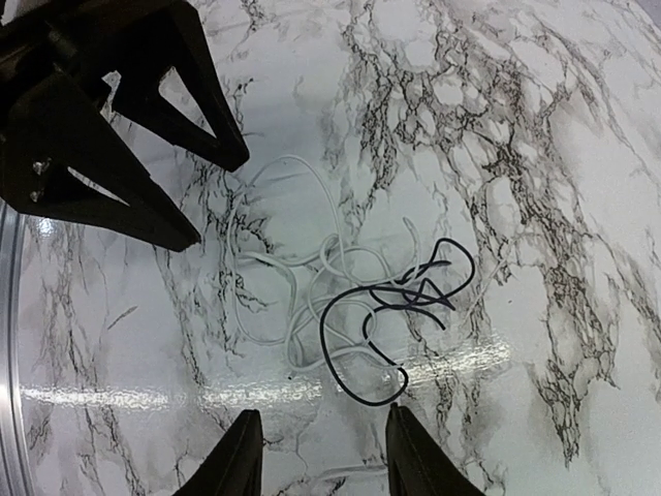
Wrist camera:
The camera depth at point (167, 300) is 8.0 inches.
As the crow flies, point (515, 384) to point (319, 442) is 4.4 inches.
Seen from the camera, point (451, 296) lies at a depth of 7.3 inches.
